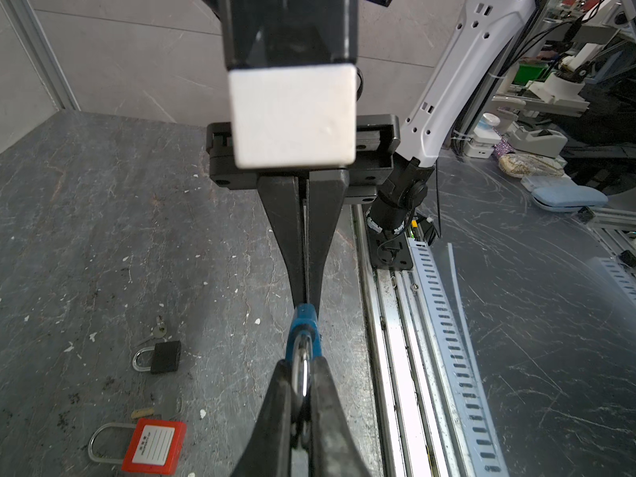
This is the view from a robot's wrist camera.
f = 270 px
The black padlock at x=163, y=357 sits 31.4 cm from the camera.
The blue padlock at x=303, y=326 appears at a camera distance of 10.7 cm.
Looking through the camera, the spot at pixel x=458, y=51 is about 32.7 cm away.
